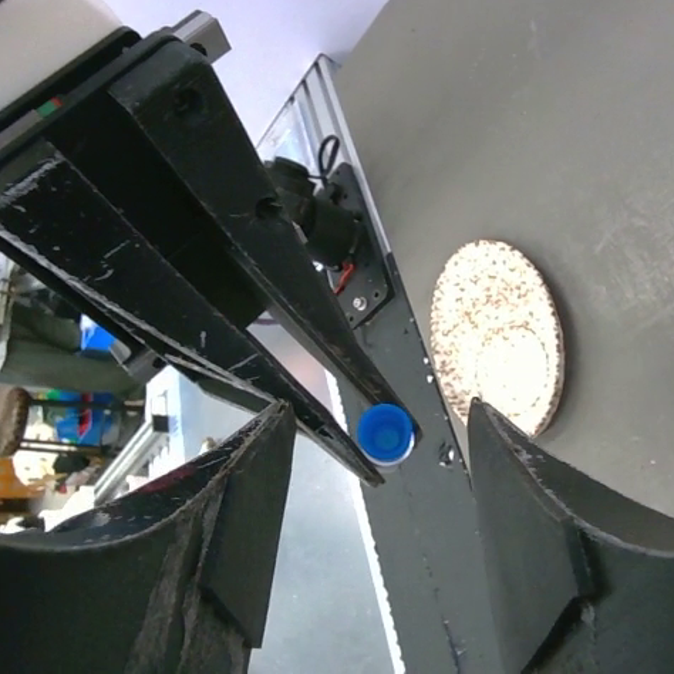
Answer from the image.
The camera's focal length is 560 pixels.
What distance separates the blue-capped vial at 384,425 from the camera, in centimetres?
13.2 cm
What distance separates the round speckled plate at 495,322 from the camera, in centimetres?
42.7 cm
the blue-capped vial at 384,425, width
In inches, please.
0.5 in
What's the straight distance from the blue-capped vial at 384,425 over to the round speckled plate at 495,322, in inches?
12.1 in
